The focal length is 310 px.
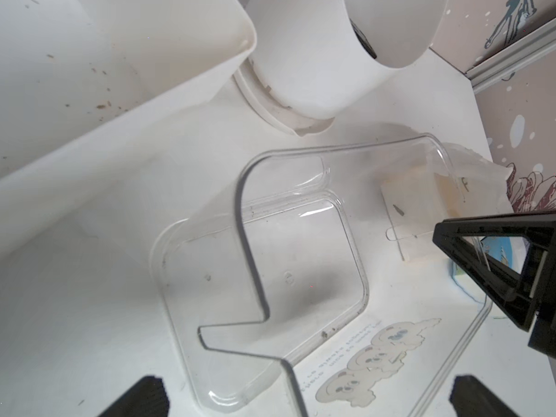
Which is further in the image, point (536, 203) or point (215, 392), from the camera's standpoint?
point (536, 203)

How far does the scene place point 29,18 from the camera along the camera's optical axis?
188 mm

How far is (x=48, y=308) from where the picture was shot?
0.157 m

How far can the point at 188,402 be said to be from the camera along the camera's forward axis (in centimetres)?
17.7

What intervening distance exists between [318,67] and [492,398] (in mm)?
191

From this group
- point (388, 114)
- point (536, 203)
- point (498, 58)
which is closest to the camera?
point (388, 114)

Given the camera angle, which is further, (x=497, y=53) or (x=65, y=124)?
(x=497, y=53)

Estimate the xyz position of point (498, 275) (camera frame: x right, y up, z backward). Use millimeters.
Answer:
(147, -41, -188)

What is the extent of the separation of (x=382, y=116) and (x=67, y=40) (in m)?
0.319

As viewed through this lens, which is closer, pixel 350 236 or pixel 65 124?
pixel 65 124

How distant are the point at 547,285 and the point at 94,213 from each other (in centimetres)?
24.9

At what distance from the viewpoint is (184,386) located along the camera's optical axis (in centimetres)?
17.8

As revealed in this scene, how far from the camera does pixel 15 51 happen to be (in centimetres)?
18.0

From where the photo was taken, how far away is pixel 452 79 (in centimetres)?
57.8

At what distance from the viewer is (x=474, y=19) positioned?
22.76 inches

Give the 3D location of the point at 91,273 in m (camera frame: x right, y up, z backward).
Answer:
(-0.094, -0.032, -0.170)

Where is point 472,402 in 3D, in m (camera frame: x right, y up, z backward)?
(0.055, -0.051, -0.080)

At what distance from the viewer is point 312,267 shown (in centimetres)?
24.9

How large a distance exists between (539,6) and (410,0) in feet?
1.919

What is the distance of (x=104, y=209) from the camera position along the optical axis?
181 millimetres

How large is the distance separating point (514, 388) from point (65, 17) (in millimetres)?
615

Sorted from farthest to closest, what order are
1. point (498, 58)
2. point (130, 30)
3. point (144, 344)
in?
point (498, 58)
point (130, 30)
point (144, 344)

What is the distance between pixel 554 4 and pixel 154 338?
2.837ft
